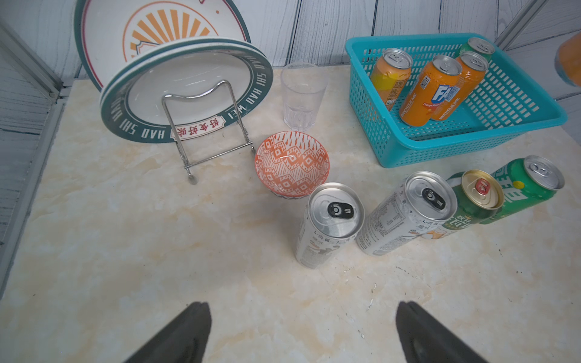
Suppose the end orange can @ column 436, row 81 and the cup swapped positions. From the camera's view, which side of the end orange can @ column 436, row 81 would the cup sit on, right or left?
Right.
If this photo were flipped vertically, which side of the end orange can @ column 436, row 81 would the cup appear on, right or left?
Left.
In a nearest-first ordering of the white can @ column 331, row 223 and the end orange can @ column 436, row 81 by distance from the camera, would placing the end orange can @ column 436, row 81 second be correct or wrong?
Correct.
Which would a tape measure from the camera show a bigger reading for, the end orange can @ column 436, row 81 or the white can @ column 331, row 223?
The end orange can.
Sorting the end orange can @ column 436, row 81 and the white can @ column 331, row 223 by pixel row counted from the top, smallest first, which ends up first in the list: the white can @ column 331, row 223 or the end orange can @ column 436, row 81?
The end orange can.
